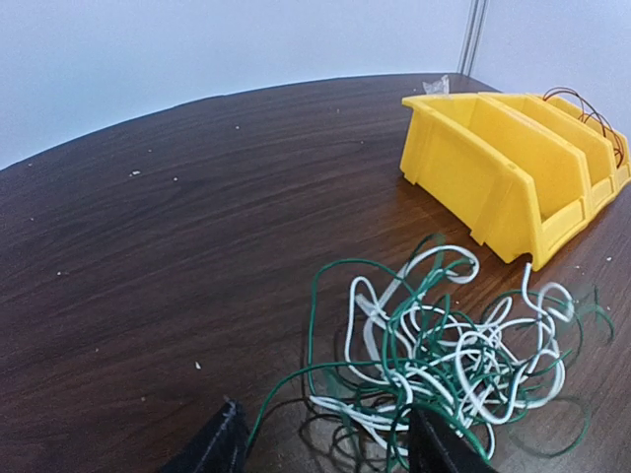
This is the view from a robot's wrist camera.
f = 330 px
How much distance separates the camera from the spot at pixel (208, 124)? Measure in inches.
15.5 in

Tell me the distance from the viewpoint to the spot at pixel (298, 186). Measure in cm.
30.0 cm

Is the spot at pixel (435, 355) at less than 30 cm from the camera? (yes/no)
Yes

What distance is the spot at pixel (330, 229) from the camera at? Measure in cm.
26.2 cm

